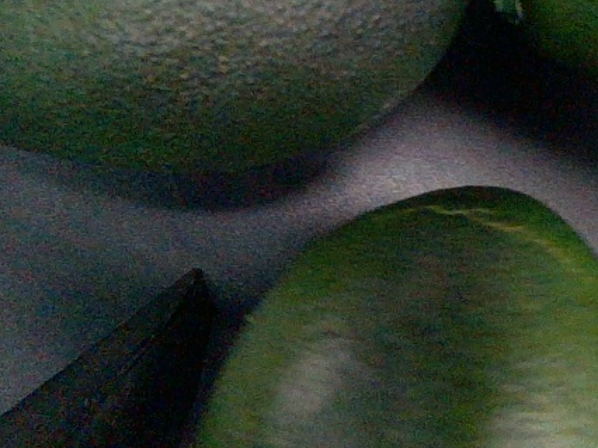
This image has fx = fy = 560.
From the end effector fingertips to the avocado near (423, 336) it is 3.7 cm.
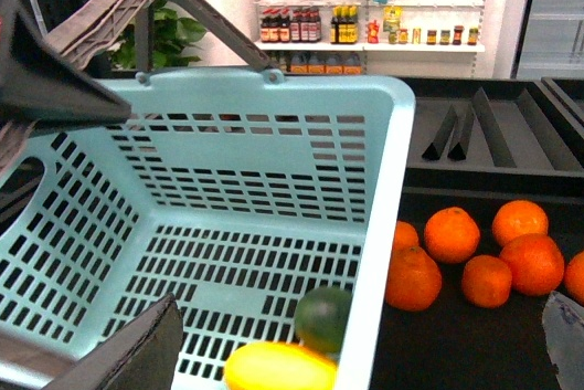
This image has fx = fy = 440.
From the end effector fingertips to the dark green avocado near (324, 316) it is 32.3 cm.
